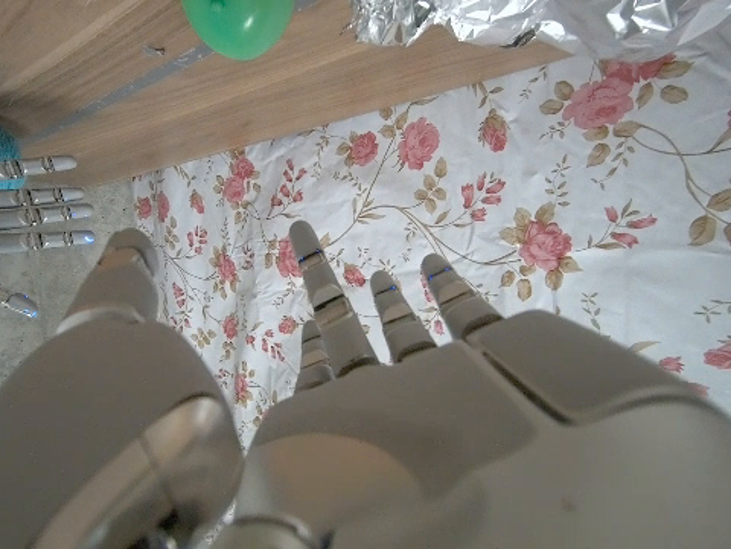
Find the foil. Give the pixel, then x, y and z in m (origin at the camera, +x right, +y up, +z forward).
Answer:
[515, 23], at (0.116, 0.184, 0.301)

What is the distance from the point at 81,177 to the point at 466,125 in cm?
79.9

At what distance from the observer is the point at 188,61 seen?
329 mm

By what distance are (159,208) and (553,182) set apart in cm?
77.6

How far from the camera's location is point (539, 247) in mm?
486

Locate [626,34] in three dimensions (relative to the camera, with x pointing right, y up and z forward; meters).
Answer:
(0.172, 0.149, 0.267)

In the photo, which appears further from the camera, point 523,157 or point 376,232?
point 376,232

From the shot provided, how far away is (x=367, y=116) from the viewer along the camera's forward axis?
55.5 centimetres

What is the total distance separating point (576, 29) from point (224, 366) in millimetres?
764

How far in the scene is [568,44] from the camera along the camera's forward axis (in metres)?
0.314

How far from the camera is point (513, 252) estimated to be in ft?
1.624

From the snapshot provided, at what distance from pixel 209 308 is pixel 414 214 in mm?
508

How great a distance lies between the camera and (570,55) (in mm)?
453

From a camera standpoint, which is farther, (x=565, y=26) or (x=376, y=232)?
(x=376, y=232)

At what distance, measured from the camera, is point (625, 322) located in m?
0.463

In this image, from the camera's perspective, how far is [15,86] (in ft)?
1.030

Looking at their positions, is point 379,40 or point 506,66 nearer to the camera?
point 379,40

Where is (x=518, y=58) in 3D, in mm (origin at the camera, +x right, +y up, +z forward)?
(174, 233, 442)
